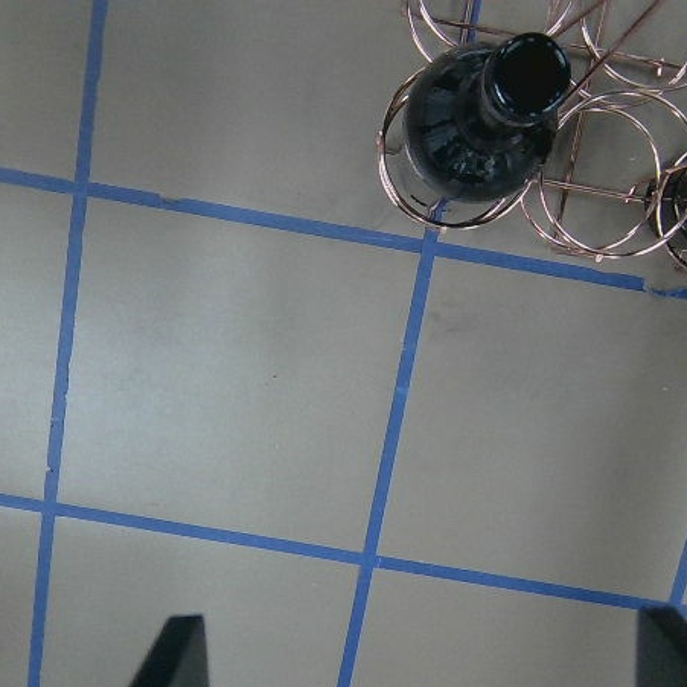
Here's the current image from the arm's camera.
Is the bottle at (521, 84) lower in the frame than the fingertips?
no
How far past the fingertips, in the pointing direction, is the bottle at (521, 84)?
8.3 centimetres
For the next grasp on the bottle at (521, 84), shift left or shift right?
right
